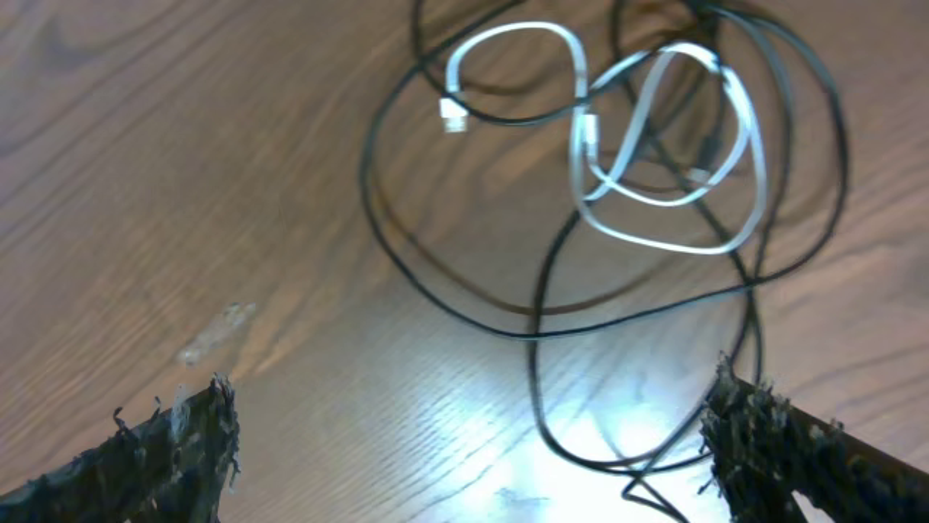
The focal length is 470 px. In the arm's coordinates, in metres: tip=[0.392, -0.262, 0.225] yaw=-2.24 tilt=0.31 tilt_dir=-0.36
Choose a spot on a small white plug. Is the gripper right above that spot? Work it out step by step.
Small white plug: pixel (453, 114)
Spot straight below the gripper: (495, 266)
Gap right in the image ~ -0.029 m
Gap up in the image ~ 0.101 m
Image right, in the arm's axes = (cos(yaw), sin(yaw)) = (cos(-2.24), sin(-2.24)) = (-0.620, -0.784)
Image up, in the arm's axes = (-sin(yaw), cos(yaw)) = (0.784, -0.620)
Move = gap right * image right + gap up * image up = -0.029 * (-0.620, -0.784) + 0.101 * (0.784, -0.620) = (0.097, -0.040) m
New position = tip + move = (0.392, -0.262) + (0.097, -0.040) = (0.489, -0.302) m
Distance to move = sqrt(0.097**2 + (-0.040)**2) = 0.105 m
Lined up (within 0.02 m)? 0.105 >= 0.02, so no
